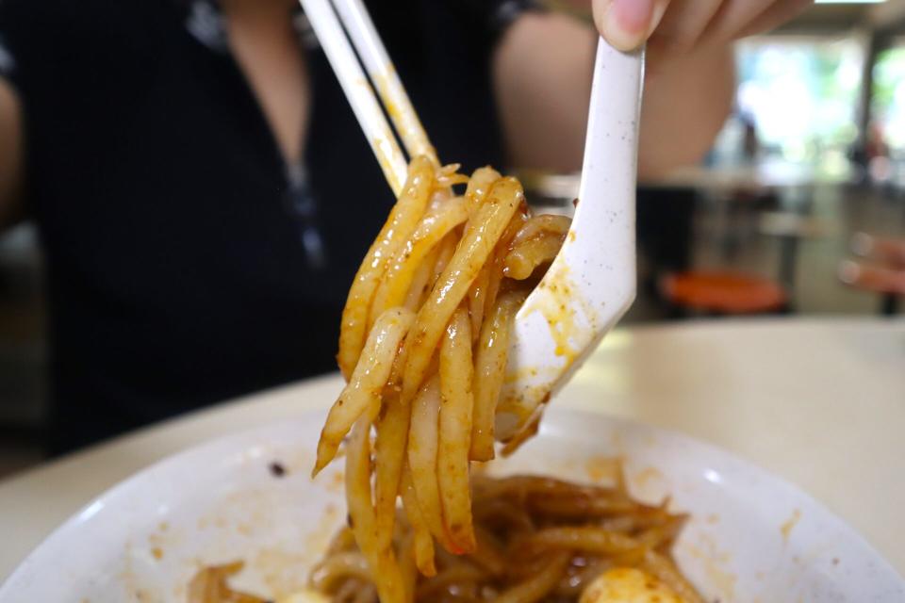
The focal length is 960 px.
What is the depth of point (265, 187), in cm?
130.2
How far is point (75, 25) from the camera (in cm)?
127.3
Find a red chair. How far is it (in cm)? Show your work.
Position in the image: (723, 293)
Edges: (661, 287), (787, 298)
Span in pixels = √((787 - 661)² + (298 - 287)²) = 126 px
Actual span ≈ 32.0 cm
Depth = focal length × actual span / span in pixels = 960 × 32.0 / 126 = 243.8 cm
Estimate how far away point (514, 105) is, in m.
1.529
